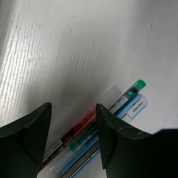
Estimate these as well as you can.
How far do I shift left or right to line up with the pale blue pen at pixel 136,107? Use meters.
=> Right: 0.072 meters
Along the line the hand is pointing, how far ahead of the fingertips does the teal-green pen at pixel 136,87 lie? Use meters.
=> 0.028 meters
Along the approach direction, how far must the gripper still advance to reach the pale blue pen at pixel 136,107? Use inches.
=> 0.3 inches
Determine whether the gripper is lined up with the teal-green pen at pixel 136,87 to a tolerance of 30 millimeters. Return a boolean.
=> False
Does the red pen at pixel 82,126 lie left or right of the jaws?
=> Right
